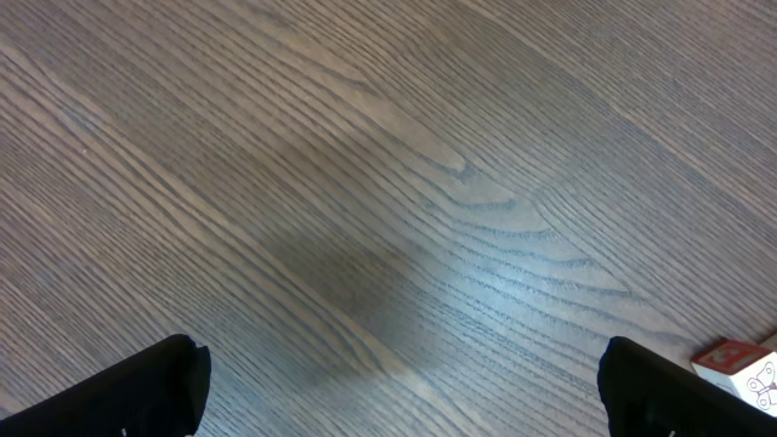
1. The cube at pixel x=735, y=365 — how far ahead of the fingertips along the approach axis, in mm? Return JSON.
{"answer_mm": 94}
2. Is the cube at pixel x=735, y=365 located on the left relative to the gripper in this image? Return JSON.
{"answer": false}
